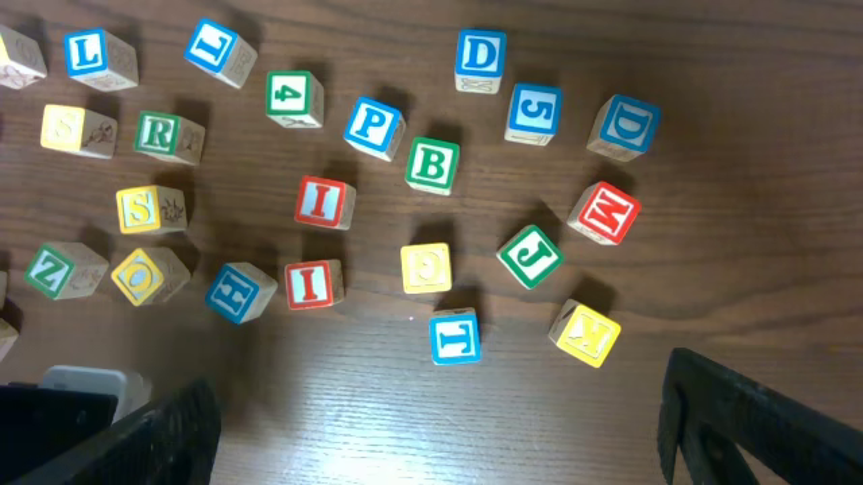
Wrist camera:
Query: Lateral offset, tool tip to the green-edged cube seen at x=529, y=255? [mm]
Result: 62 mm right
Query: does the yellow-faced cube seen at x=426, y=275 fall within 400 mm of gripper tips
Result: yep
Query: Would the gripper still be short of the green-edged cube seen at x=529, y=255 after advancing 70 mm in the direction it points?
Result: yep
